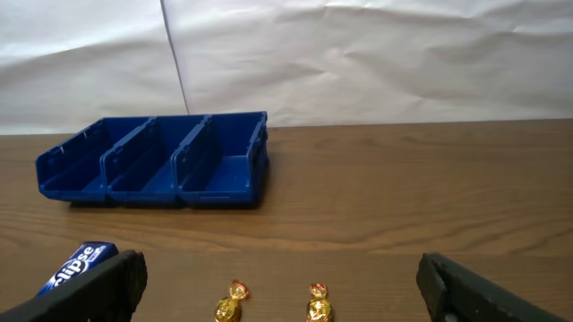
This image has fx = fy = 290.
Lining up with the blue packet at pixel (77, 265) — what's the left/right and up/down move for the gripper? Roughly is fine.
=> Left: 21 centimeters, down: 16 centimeters
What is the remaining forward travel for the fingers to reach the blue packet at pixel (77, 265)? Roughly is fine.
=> 13 centimeters
